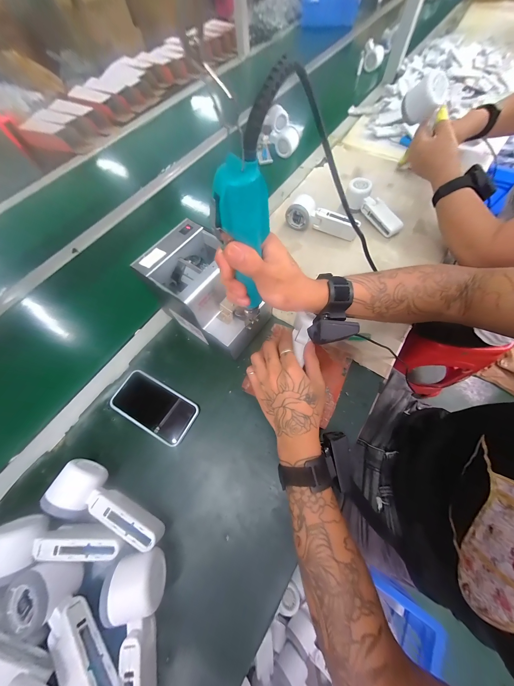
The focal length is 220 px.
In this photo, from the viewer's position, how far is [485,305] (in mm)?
266

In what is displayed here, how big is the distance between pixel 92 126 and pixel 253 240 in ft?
3.330

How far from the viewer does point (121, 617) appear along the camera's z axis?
24.0cm

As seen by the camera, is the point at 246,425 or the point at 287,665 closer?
the point at 246,425

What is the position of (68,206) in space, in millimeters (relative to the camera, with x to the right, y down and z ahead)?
(-675, -487, 776)

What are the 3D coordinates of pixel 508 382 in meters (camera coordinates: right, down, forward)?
(1.138, 0.179, 0.982)

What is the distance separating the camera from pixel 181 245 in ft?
1.083

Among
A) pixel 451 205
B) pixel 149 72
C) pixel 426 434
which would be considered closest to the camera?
pixel 426 434

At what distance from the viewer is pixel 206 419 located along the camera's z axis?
1.181 ft

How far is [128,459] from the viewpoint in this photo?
13.20 inches

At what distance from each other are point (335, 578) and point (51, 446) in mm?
448

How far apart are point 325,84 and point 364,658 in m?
1.500

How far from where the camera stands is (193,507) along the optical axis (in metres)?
0.320

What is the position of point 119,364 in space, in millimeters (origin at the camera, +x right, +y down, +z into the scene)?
(-261, 41, 411)

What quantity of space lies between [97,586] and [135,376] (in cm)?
27.4

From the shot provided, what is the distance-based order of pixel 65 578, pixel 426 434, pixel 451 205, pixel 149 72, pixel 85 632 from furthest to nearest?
pixel 149 72, pixel 451 205, pixel 426 434, pixel 65 578, pixel 85 632

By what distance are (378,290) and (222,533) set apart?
1.312 ft

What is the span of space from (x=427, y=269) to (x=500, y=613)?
0.351 m

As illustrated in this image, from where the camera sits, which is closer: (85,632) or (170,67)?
(85,632)

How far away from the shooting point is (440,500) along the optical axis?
338mm

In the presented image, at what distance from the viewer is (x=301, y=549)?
247 millimetres

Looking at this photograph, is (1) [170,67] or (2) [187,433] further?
(1) [170,67]

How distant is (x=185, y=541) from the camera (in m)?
0.304
